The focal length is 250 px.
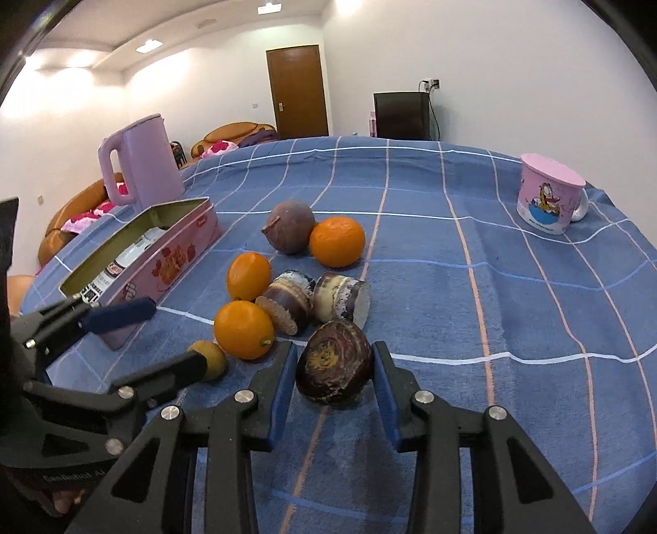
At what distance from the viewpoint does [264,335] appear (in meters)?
0.140

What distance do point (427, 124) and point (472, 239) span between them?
4.832ft

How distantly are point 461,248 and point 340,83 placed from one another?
12.497 ft

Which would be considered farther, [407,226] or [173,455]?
[407,226]

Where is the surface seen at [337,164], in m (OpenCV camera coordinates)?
(0.009, -0.197, 0.388)

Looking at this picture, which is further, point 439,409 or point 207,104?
point 207,104

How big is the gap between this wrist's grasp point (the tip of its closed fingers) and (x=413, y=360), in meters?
0.048

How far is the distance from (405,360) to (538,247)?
0.717ft

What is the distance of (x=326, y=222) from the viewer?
8.14 inches

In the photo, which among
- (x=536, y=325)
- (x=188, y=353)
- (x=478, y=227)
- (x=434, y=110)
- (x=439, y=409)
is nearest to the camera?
(x=439, y=409)

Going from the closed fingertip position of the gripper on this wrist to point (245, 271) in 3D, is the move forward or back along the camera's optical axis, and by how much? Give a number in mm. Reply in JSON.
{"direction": "forward", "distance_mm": 48}

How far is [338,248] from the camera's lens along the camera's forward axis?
0.196 meters

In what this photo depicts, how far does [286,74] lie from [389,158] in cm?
432.0

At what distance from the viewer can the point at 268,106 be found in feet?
11.011

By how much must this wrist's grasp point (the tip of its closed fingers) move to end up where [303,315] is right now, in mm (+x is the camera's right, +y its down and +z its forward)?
(-18, -17, 21)

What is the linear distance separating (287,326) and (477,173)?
1.182ft

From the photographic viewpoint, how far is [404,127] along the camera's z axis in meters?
1.474

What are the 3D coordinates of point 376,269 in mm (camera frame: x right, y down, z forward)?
(36, -11, 203)

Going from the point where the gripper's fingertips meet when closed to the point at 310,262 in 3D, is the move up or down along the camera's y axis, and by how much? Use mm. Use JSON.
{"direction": "up", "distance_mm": 55}

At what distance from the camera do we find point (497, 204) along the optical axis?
0.965 feet

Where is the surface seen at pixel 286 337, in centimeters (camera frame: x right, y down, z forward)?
(-3.0, 3.6, 16.0)

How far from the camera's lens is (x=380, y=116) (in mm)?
1737

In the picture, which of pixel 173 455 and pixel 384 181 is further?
pixel 384 181

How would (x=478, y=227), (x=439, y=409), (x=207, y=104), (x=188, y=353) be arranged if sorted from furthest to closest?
(x=207, y=104)
(x=478, y=227)
(x=188, y=353)
(x=439, y=409)

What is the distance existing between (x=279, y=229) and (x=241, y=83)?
14.632 ft

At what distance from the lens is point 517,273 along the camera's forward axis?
182 millimetres

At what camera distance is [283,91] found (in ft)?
10.710
